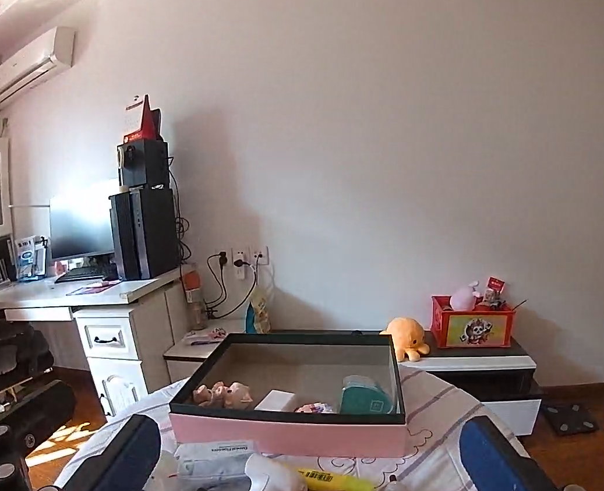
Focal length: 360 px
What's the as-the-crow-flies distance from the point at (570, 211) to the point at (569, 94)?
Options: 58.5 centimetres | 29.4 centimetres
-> 58.5 centimetres
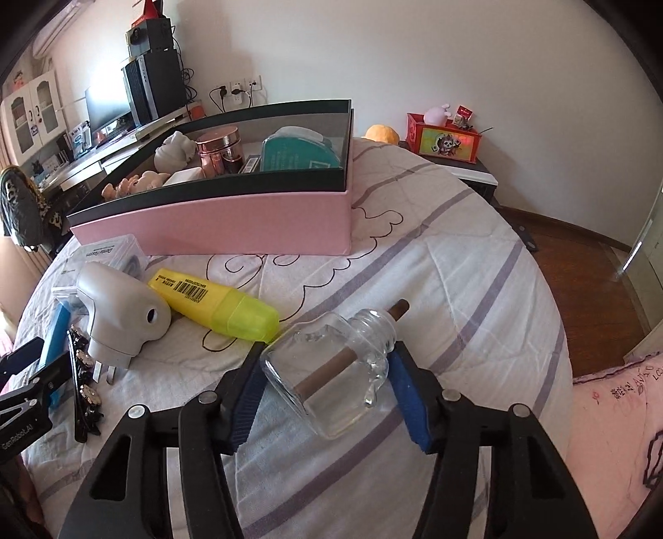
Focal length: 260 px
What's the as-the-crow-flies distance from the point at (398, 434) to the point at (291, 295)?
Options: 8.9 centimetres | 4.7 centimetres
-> 8.9 centimetres
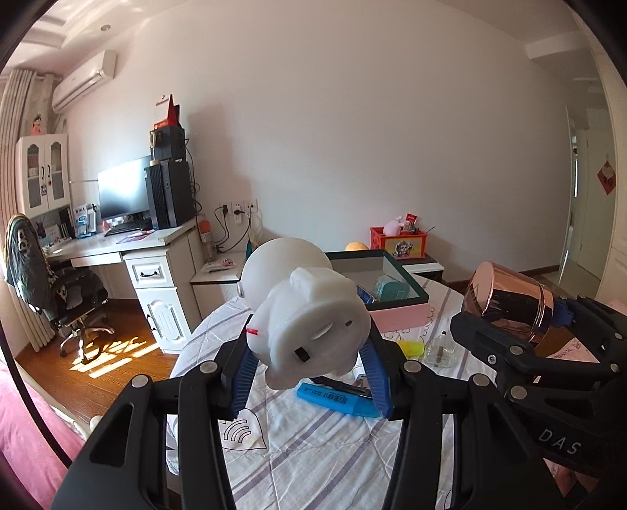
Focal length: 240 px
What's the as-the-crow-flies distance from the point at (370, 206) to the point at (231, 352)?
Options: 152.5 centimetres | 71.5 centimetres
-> 152.5 centimetres
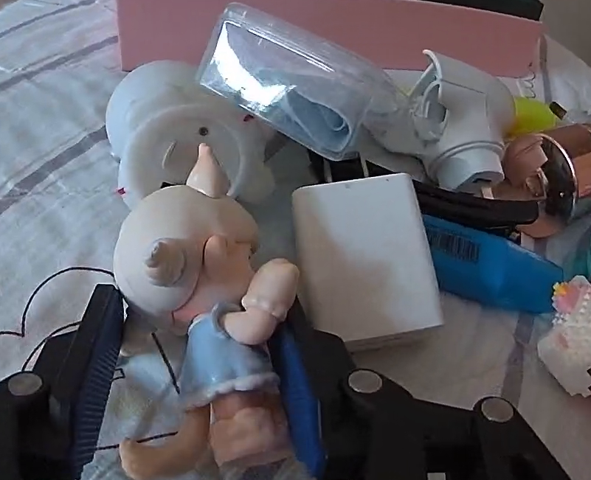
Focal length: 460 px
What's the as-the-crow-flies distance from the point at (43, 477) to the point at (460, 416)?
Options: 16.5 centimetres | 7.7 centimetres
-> 7.7 centimetres
